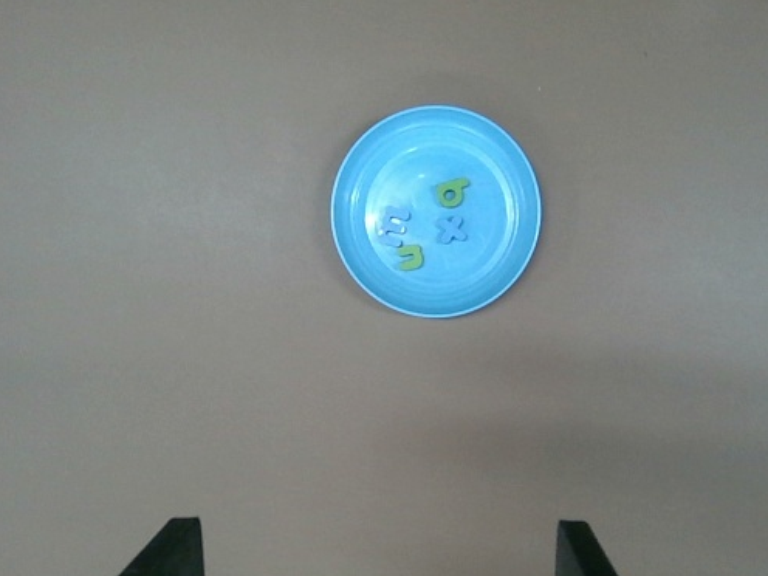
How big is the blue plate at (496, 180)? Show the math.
Physical span ~ 20.0 cm
Opposite edges: (435, 106), (435, 318)
Span in pixels = 318 - 106 = 212 px
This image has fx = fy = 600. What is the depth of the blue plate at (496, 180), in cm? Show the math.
Distance from the camera = focal length * physical span / span in pixels = 600 * 20.0 / 212 = 56.6 cm
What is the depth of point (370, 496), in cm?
61.6
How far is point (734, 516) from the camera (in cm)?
62.6
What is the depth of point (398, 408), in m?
0.609
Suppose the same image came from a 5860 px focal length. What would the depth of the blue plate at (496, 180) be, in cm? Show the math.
Distance from the camera = focal length * physical span / span in pixels = 5860 * 20.0 / 212 = 552.8 cm
